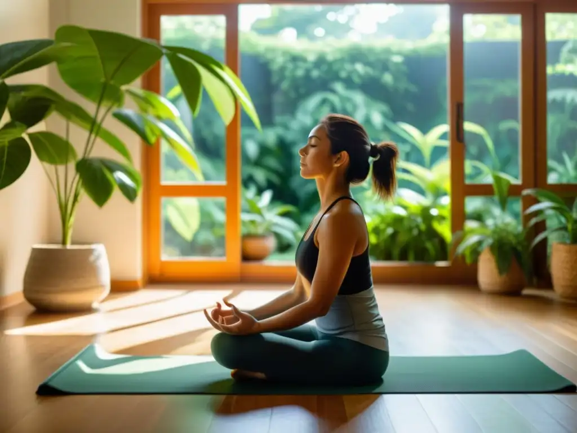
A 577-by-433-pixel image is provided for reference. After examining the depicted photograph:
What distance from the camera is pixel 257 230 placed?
535 cm

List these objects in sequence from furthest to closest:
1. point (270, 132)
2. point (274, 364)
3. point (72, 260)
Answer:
1. point (270, 132)
2. point (72, 260)
3. point (274, 364)

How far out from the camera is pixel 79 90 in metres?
3.43

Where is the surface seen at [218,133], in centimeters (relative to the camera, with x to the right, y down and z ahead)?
(-50, -60, 486)

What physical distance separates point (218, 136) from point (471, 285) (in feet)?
6.73

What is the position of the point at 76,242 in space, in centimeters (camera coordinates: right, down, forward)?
(-139, 17, 444)

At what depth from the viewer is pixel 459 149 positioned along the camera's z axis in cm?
468

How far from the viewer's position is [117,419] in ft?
5.76

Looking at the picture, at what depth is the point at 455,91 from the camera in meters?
4.68

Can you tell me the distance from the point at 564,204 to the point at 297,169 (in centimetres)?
337

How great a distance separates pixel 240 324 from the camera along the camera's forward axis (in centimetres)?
195

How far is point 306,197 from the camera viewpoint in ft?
22.8

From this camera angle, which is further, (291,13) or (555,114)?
(291,13)

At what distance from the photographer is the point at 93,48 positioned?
3084mm

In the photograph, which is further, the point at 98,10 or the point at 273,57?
the point at 273,57

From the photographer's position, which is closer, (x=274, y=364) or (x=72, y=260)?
(x=274, y=364)

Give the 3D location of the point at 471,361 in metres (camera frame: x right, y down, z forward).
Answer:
(0.66, 0.52, 2.44)

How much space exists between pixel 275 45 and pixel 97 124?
3.72 metres

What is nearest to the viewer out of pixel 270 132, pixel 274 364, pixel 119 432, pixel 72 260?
pixel 119 432

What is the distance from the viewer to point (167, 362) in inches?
94.7

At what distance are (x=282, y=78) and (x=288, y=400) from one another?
5414mm

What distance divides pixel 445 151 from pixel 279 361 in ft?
17.0

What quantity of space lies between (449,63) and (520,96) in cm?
54
